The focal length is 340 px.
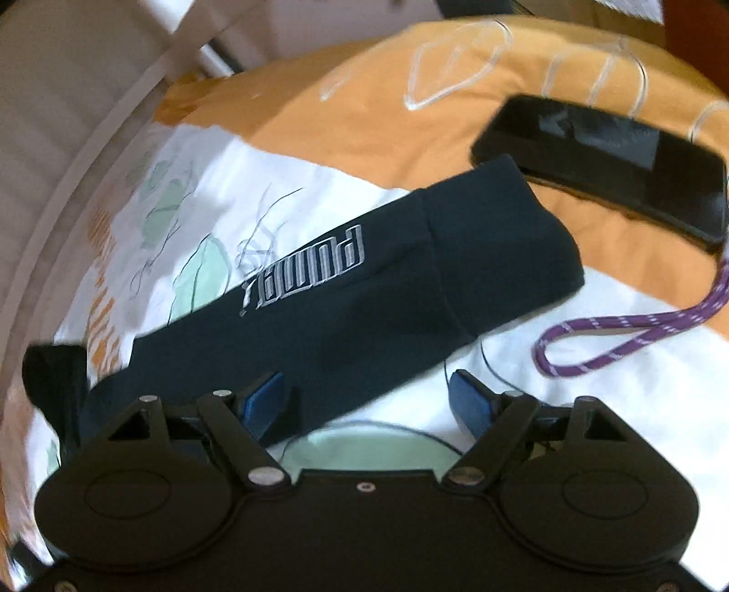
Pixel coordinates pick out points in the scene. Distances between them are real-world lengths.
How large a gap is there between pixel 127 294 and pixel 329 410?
431mm

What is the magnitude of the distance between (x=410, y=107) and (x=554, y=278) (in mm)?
164

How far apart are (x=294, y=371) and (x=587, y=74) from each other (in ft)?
0.88

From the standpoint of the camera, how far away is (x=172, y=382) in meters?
0.23

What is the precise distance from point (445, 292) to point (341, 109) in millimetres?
199

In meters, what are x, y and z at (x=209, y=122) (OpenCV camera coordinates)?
(-0.279, -0.312, 0.487)

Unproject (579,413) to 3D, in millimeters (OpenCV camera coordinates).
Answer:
(55, 29, 73)

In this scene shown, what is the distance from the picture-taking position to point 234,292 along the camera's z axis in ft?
0.78

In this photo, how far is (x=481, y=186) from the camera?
0.16m

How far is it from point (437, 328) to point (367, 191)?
0.363 ft

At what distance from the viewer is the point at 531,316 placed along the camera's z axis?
135 millimetres

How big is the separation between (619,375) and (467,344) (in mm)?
68

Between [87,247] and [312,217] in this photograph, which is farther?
[87,247]

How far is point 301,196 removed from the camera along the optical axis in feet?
0.81

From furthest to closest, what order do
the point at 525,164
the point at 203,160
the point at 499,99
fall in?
1. the point at 203,160
2. the point at 499,99
3. the point at 525,164

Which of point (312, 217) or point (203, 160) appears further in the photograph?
point (203, 160)

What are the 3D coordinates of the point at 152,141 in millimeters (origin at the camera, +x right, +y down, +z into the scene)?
(-605, -445, 734)

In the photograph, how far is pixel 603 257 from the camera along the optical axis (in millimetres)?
127

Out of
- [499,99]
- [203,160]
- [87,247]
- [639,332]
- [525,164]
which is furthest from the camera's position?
[87,247]

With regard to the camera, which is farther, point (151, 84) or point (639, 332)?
point (151, 84)

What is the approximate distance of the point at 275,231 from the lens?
0.817ft

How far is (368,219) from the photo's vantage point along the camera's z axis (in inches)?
7.40

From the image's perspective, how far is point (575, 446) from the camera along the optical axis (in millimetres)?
58
